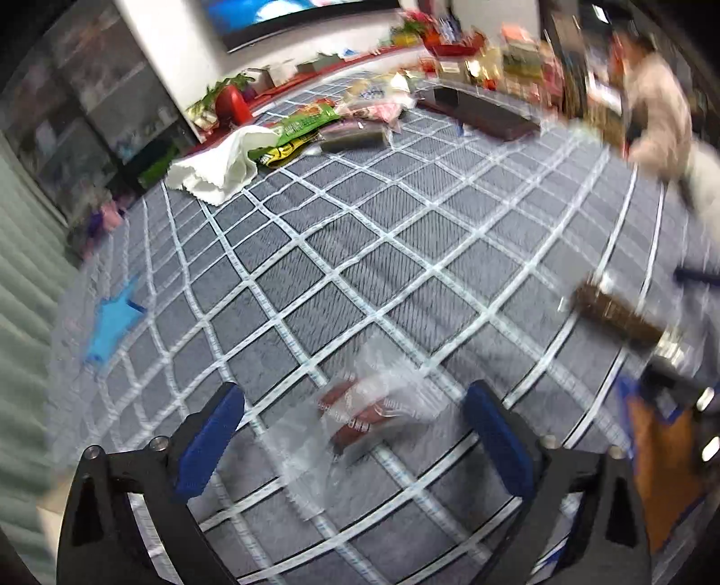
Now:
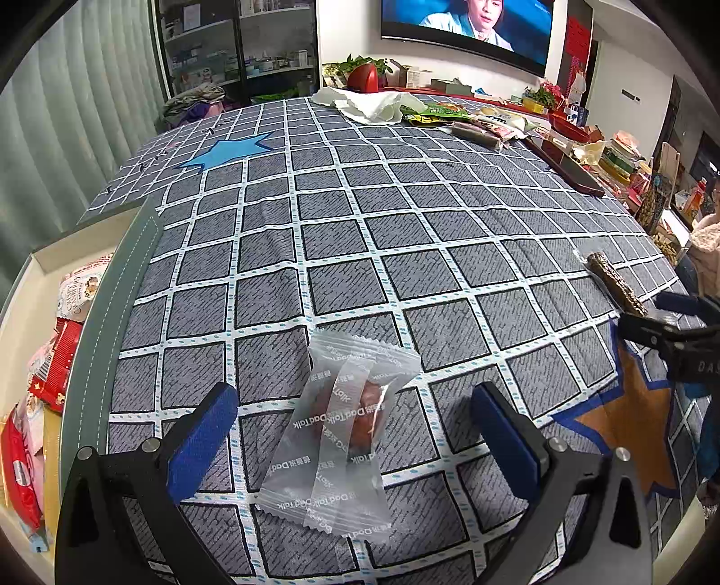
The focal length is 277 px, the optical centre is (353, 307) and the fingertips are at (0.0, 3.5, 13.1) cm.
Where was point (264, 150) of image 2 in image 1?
[137, 315]
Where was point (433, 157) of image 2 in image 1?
[305, 228]
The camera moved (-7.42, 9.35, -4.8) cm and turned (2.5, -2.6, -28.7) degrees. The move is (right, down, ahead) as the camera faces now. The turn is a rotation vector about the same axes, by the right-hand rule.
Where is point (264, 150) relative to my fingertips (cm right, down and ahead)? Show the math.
In image 1: (137, 315)
Lens distortion: too large to triangulate
Depth ≈ 25.8 cm
Right of the camera ≈ -9.7 cm
Down from the camera ≈ -17.2 cm
From the fingertips = (right, down, depth) - fingertips = (-9.7, -17.2, 25.8) - (0.0, 3.5, 13.1) = (-9.7, -20.7, 12.7) cm
Would the fingertips close on that exact spot? no
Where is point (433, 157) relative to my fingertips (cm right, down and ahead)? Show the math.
In image 1: (305, 228)
Lens distortion: too large to triangulate
Depth ≈ 23.5 cm
Right of the camera ≈ 7.8 cm
Down from the camera ≈ -14.7 cm
From the fingertips = (right, down, depth) - fingertips = (7.8, -14.7, 23.5) - (0.0, 3.5, 13.1) = (7.8, -18.2, 10.4) cm
Would the fingertips close on that exact spot? no
